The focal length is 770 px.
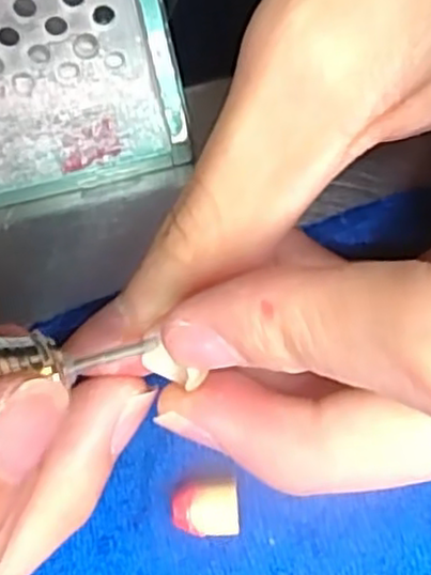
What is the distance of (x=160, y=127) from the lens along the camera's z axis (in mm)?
161

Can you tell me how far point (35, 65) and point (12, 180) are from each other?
2.4cm

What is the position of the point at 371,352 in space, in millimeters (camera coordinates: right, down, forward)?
(18, 7, 87)

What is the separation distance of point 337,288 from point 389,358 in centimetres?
1.1

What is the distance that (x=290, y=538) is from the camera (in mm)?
150

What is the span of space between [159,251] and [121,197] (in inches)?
1.84

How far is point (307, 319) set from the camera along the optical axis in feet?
0.308

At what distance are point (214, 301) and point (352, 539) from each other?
71mm

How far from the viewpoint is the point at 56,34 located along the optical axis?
0.508ft

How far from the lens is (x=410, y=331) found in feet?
0.271

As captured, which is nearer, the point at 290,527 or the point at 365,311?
the point at 365,311

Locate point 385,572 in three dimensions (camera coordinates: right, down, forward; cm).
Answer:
(3.3, 5.5, 14.9)

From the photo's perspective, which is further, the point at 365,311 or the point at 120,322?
the point at 120,322

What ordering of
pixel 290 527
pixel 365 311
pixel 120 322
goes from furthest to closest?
pixel 290 527
pixel 120 322
pixel 365 311

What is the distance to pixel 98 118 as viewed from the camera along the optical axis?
161 millimetres

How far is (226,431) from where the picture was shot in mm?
115

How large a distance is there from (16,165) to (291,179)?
68 mm

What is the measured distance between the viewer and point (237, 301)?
0.101 m

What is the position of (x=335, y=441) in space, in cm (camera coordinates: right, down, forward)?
(1.7, 2.2, 11.0)

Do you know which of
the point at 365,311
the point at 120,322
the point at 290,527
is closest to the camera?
the point at 365,311

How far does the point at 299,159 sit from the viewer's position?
11.8cm

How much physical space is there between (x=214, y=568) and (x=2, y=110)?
0.336 ft

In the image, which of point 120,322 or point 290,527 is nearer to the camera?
point 120,322
